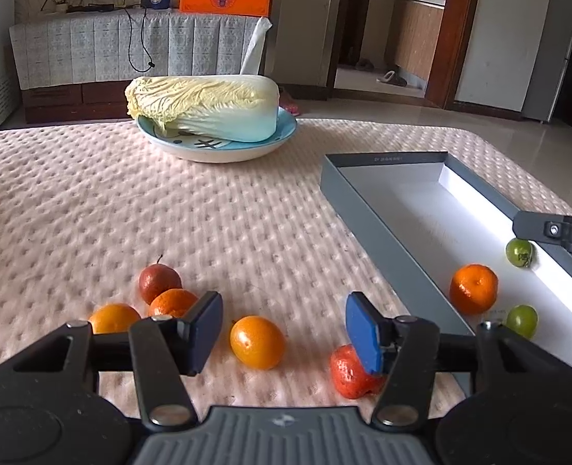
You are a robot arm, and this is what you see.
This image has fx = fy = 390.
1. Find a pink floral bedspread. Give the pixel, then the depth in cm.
I don't see any pink floral bedspread in this image.
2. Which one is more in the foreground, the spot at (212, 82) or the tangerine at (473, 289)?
the tangerine at (473, 289)
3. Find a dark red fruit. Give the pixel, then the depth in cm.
(155, 282), 24.1 cm
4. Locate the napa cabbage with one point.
(204, 106)
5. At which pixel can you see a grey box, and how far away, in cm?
(389, 243), 29.2 cm
